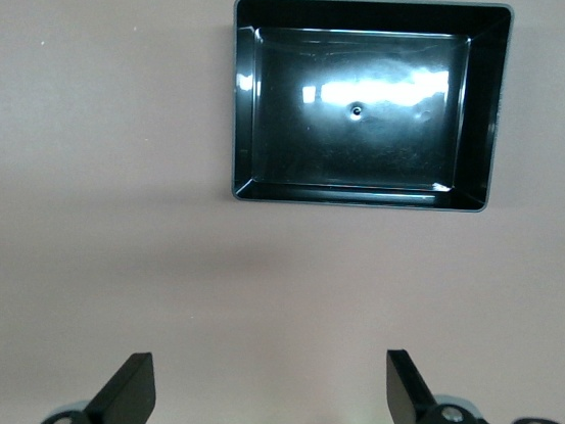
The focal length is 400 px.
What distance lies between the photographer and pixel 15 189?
63.2cm

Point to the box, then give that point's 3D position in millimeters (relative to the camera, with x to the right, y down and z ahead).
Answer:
(368, 101), at (124, -158, 564)

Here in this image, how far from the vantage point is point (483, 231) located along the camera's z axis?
0.58 meters

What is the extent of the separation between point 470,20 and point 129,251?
23.29 inches

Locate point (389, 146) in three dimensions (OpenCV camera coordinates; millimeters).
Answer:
(157, -96, 572)

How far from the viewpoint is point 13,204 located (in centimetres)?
63.8

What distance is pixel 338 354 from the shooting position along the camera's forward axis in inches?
25.31

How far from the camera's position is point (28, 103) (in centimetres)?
60.6

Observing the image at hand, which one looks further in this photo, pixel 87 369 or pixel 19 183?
pixel 87 369

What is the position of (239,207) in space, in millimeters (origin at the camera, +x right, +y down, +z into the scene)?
(-65, -6, 610)

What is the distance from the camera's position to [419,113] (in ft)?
1.84

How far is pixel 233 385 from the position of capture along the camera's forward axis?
2.206 feet

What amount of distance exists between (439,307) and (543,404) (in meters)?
0.25

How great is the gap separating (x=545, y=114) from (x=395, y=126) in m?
0.21

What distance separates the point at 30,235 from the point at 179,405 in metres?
0.38

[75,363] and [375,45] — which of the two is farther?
[75,363]

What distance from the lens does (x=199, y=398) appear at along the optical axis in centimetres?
68.4

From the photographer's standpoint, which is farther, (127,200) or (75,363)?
(75,363)
